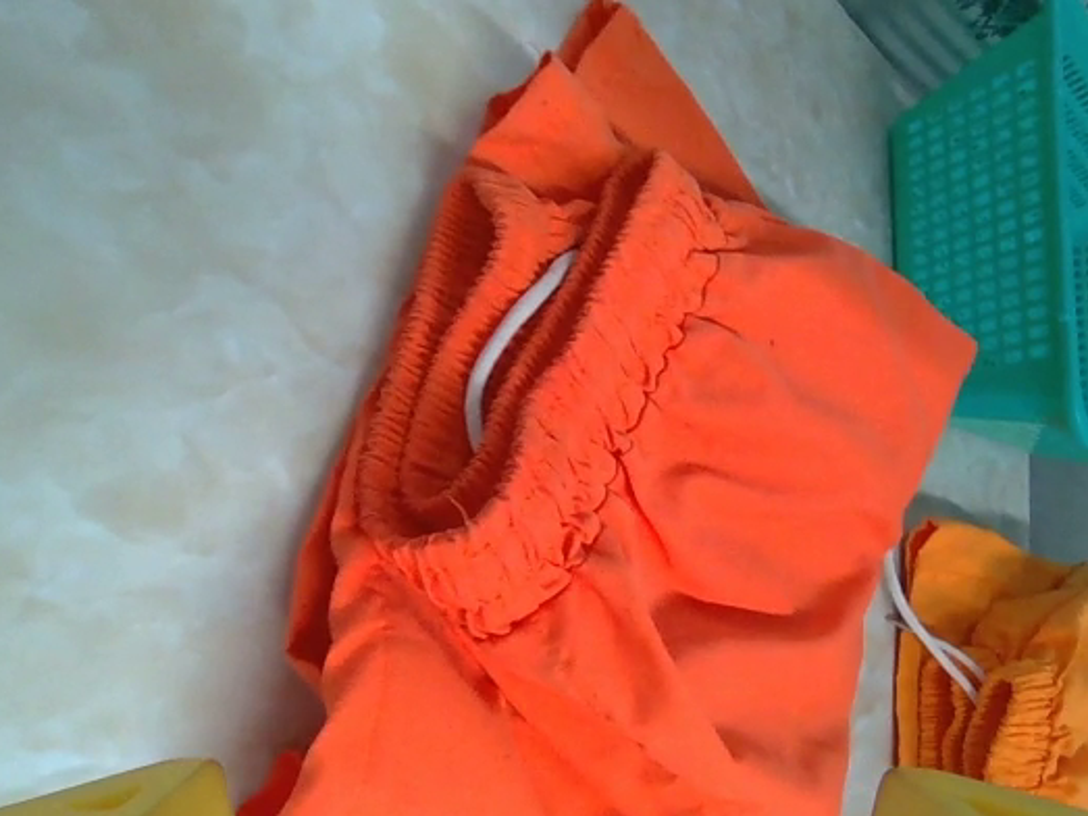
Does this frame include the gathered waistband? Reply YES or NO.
YES.
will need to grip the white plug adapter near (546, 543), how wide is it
I can't spot any white plug adapter.
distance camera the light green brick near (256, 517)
I don't see the light green brick anywhere in the frame.
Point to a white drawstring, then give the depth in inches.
(483, 371), 9.6 in
